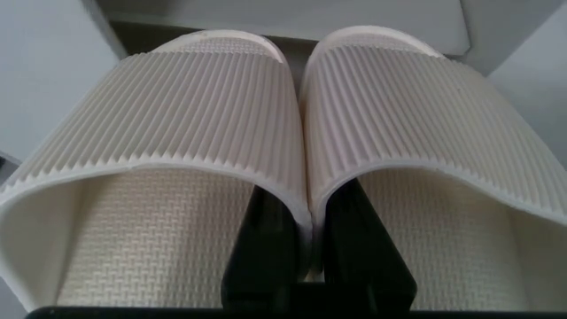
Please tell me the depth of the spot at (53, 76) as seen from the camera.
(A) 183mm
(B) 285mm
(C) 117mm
(A)
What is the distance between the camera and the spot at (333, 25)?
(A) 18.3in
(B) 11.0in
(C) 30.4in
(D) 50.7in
(B)
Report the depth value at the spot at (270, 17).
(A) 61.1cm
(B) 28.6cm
(B)
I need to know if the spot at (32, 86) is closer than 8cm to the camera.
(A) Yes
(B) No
(B)
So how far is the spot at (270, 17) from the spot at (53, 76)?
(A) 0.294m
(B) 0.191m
(B)
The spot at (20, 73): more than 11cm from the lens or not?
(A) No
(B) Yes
(B)
